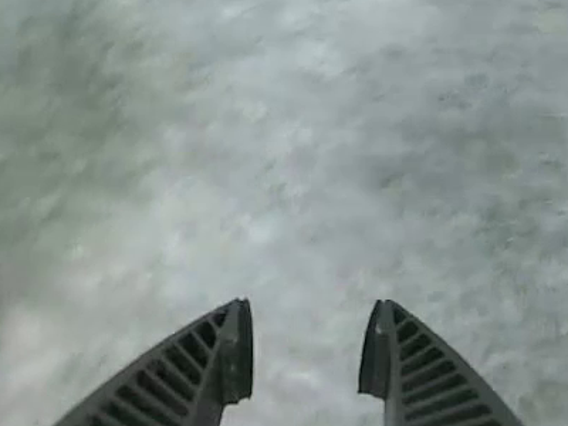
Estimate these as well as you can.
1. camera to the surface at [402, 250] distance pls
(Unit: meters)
The camera is 0.228 m from the surface at [402, 250].
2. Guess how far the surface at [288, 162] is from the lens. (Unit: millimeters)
Somewhere near 230 mm.
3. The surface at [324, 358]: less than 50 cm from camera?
Yes
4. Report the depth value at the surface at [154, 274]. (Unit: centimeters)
Around 22.8 cm.
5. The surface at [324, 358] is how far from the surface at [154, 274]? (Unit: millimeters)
They're about 67 mm apart.
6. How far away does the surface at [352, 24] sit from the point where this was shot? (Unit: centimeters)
The depth is 23.2 cm.
